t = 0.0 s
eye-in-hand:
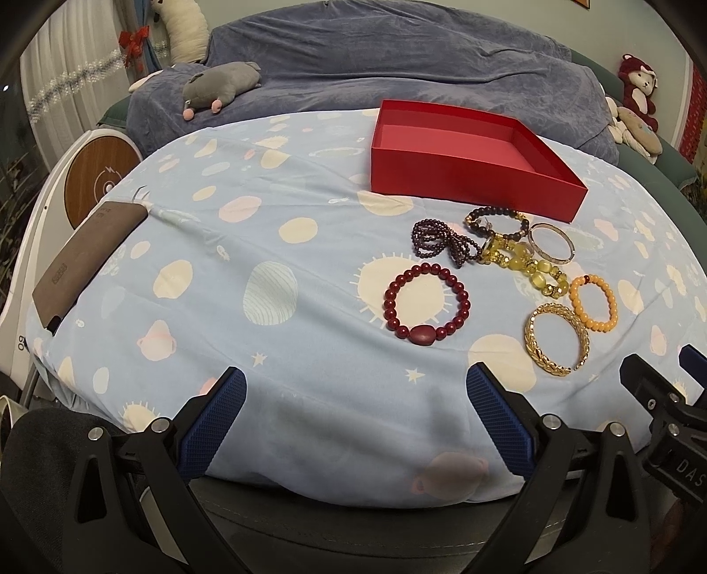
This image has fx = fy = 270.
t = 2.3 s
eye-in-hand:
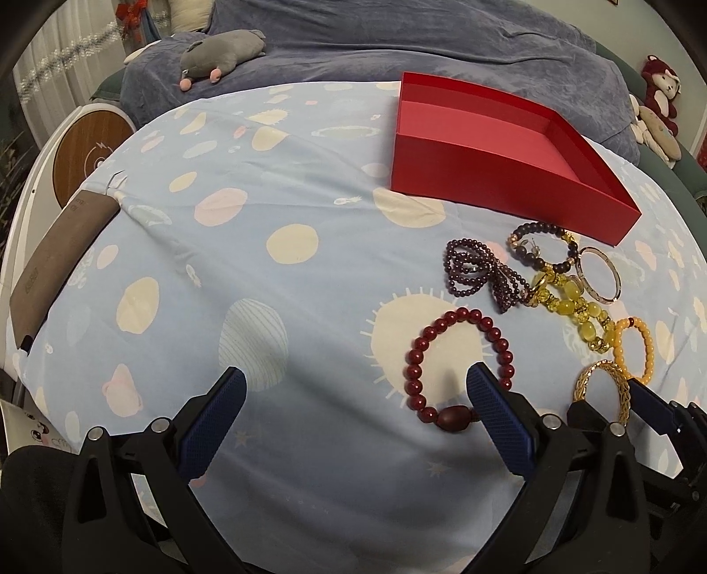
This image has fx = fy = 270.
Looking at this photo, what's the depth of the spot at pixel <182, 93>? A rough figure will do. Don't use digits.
sixty-eight centimetres
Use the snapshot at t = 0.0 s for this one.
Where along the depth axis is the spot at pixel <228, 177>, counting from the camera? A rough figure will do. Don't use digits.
thirty-one centimetres
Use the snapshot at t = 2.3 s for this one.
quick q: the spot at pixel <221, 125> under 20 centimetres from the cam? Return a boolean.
false
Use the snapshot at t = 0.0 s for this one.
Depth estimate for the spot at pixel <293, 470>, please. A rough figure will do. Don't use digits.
twelve centimetres
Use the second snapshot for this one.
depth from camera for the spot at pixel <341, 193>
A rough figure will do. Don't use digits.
twenty centimetres
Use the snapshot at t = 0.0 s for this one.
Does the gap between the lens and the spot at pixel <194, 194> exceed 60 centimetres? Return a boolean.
false
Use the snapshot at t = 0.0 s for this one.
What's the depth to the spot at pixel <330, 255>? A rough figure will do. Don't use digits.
twenty-one centimetres
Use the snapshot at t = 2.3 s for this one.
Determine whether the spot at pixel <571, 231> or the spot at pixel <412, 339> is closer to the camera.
the spot at pixel <412, 339>
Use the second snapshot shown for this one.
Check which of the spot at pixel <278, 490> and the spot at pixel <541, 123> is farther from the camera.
the spot at pixel <541, 123>
